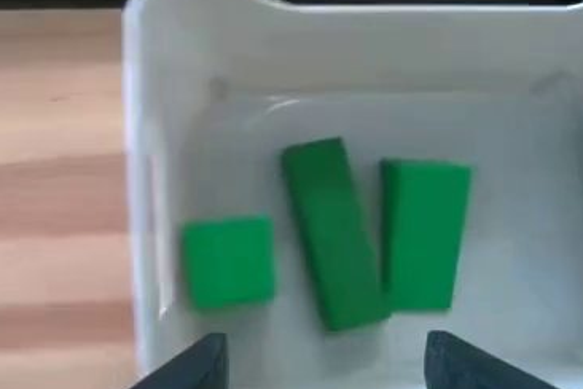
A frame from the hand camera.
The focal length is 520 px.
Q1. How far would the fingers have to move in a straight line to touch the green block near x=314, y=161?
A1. 12 centimeters

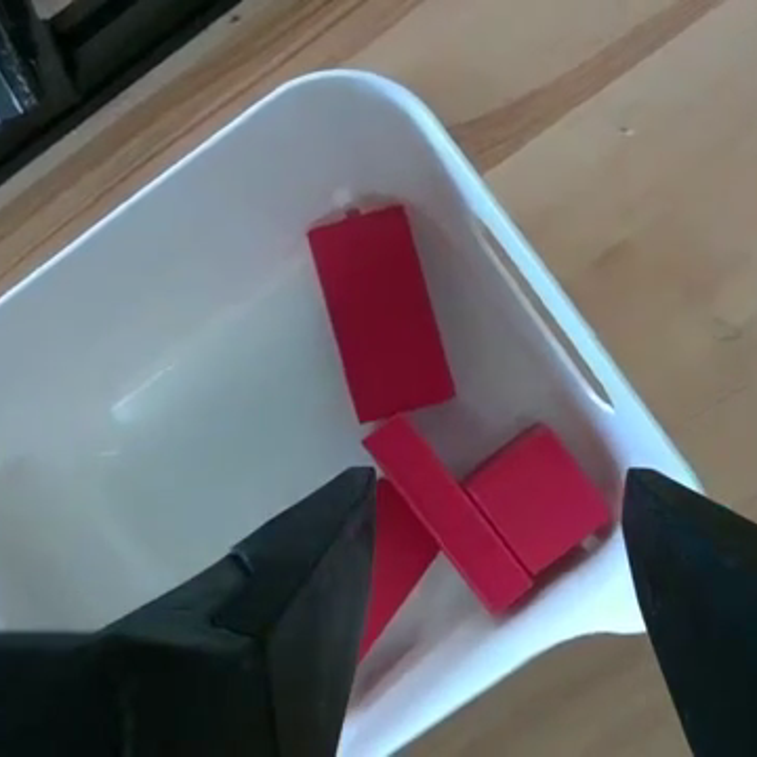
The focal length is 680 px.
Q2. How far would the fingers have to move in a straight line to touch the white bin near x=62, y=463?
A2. 18 centimeters

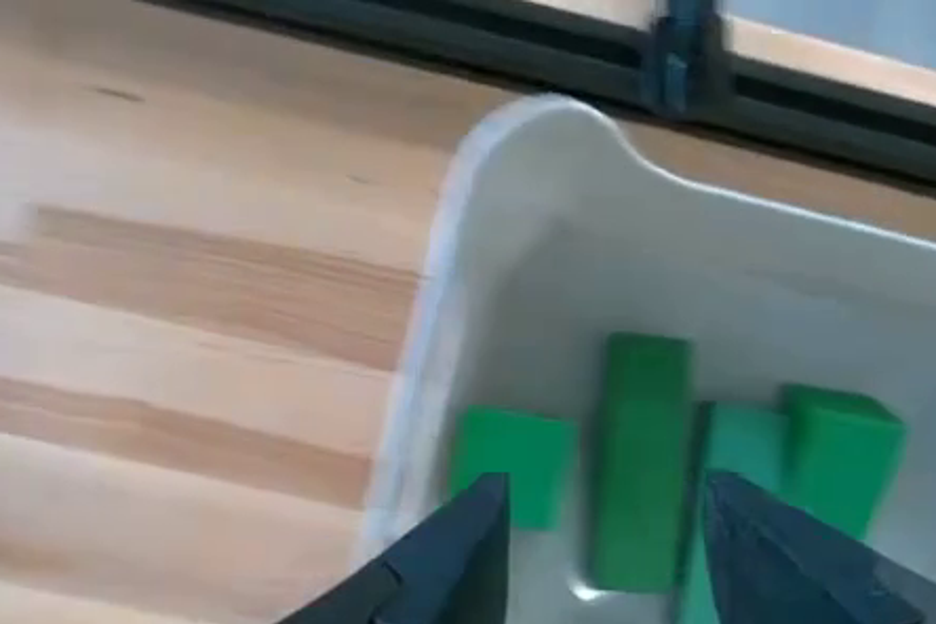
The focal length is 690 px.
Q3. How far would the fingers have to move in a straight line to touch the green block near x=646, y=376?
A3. 10 centimeters

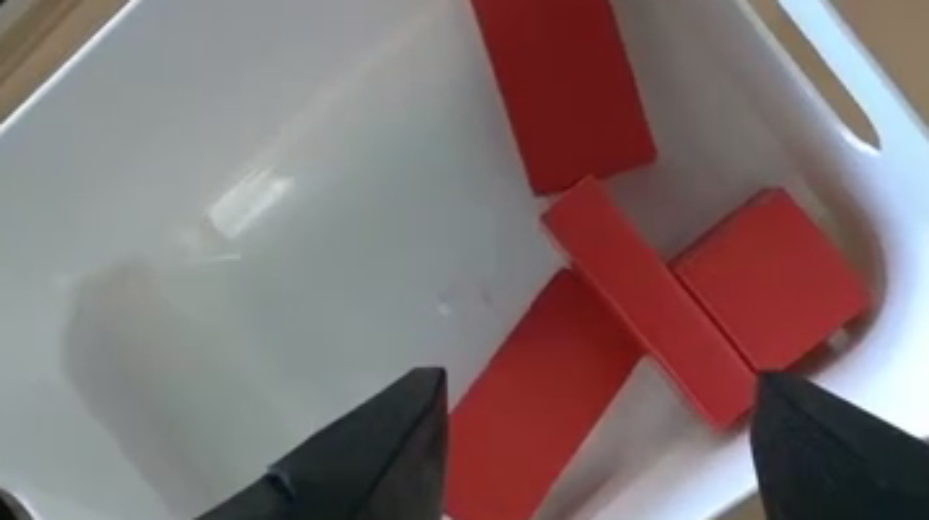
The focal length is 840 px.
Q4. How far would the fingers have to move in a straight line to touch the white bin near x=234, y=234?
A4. 15 centimeters

